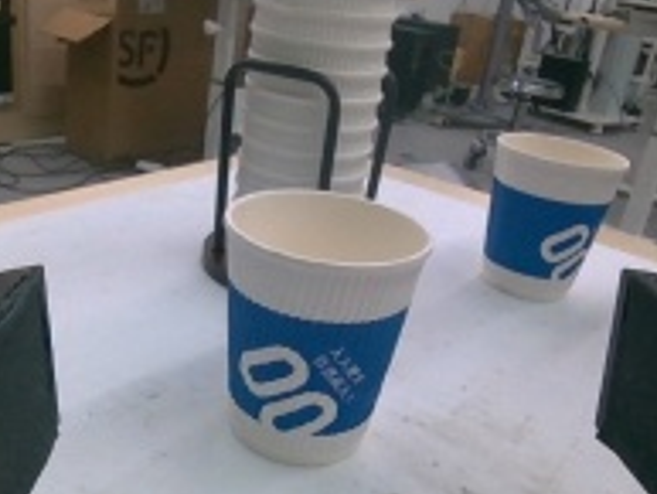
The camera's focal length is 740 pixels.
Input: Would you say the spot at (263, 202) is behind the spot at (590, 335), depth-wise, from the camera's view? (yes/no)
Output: No.
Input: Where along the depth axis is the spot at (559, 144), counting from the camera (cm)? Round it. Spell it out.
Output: Fifty centimetres.
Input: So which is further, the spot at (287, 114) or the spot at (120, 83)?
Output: The spot at (120, 83).
